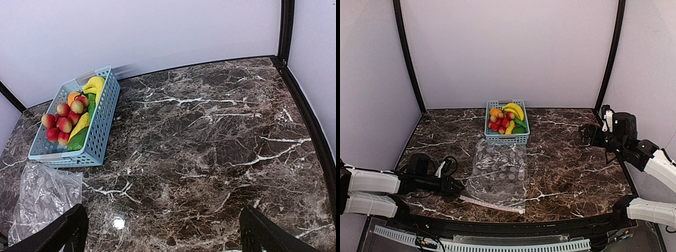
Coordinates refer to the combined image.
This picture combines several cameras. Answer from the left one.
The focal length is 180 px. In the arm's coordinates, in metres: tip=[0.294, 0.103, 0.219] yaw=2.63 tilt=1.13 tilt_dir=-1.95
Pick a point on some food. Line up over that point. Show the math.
Food: pixel (70, 118)
Spot straight below the gripper: (199, 235)
Offset right in the picture ≈ -0.293 m
Offset up in the picture ≈ 0.265 m
Picture right, in the arm's axes = (cos(yaw), sin(yaw)) = (cos(2.63), sin(2.63)) = (-0.872, 0.490)
Picture up, in the arm's axes = (-sin(yaw), cos(yaw)) = (-0.490, -0.872)
Move = offset right × picture right + offset up × picture up = -0.293 × (-0.872, 0.490) + 0.265 × (-0.490, -0.872) = (0.126, -0.375) m
Target = tip + move = (0.294, 0.103) + (0.126, -0.375) = (0.420, -0.272) m
Length of the move = √(0.126² + (-0.375)²) = 0.396 m
Lined up before moving (within 0.02 m)? 0.396 ≥ 0.02, so no
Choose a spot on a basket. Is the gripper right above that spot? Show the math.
Basket: pixel (102, 120)
Spot straight below the gripper: (199, 235)
Offset right in the picture ≈ -0.201 m
Offset up in the picture ≈ 0.251 m
Picture right, in the arm's axes = (cos(yaw), sin(yaw)) = (cos(2.63), sin(2.63)) = (-0.872, 0.490)
Picture up, in the arm's axes = (-sin(yaw), cos(yaw)) = (-0.490, -0.872)
Move = offset right × picture right + offset up × picture up = -0.201 × (-0.872, 0.490) + 0.251 × (-0.490, -0.872) = (0.052, -0.317) m
Target = tip + move = (0.294, 0.103) + (0.052, -0.317) = (0.346, -0.214) m
Length of the move = √(0.052² + (-0.317)²) = 0.321 m
Lined up (within 0.02 m)? 0.321 ≥ 0.02, so no
